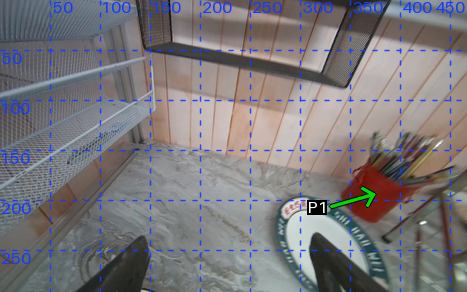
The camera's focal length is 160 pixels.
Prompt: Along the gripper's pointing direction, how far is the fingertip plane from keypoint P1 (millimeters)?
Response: 214 mm

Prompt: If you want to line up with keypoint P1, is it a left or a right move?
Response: Right

